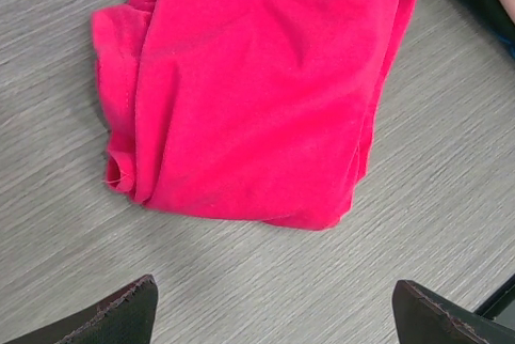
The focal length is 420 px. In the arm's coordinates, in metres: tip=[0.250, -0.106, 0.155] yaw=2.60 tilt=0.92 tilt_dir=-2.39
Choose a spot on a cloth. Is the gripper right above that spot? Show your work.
Cloth: at (240, 84)
Spot straight below the gripper: (209, 259)
Gap right in the picture ≈ 0.009 m
Gap up in the picture ≈ 0.103 m
Picture right, in the arm's axes = (cos(yaw), sin(yaw)) = (cos(2.60), sin(2.60)) = (-0.857, 0.516)
Picture up, in the arm's axes = (-sin(yaw), cos(yaw)) = (-0.516, -0.857)
Move = gap right × picture right + gap up × picture up = 0.009 × (-0.857, 0.516) + 0.103 × (-0.516, -0.857) = (-0.061, -0.084) m
New position = tip + move = (0.250, -0.106) + (-0.061, -0.084) = (0.189, -0.190) m
Length of the move = √((-0.061)² + (-0.084)²) = 0.104 m
Lined up (within 0.02 m)? 0.104 ≥ 0.02, so no
